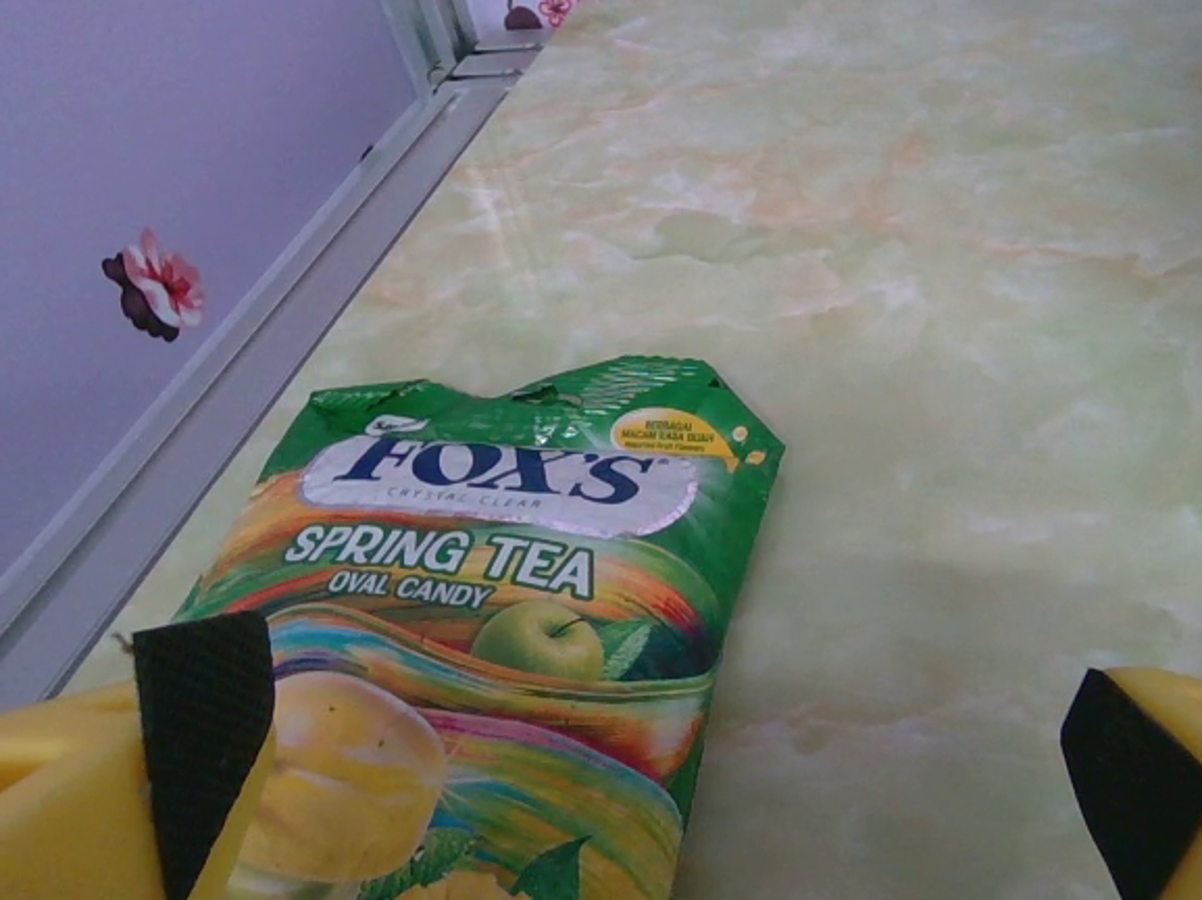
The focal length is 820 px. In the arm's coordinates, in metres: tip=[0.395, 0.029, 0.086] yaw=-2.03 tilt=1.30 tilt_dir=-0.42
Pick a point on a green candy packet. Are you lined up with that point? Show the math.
Green candy packet: pixel (492, 582)
Where the gripper would land, going straight down: (736, 852)
Error right in the image: about -0.044 m
Error up in the image: about 0.042 m
Image right, in the arm's axes = (cos(yaw), sin(yaw)) = (cos(-2.03), sin(-2.03)) = (-0.443, -0.896)
Image up, in the arm's axes = (-sin(yaw), cos(yaw)) = (0.896, -0.443)
Move = error right * image right + error up * image up = -0.044 * (-0.443, -0.896) + 0.042 * (0.896, -0.443) = (0.057, 0.021) m
New position = tip + move = (0.395, 0.029) + (0.057, 0.021) = (0.452, 0.050) m
Distance to move = sqrt(0.057^2 + 0.021^2) = 0.061 m
Lined up (within 0.02 m)? 0.061 >= 0.02, so no
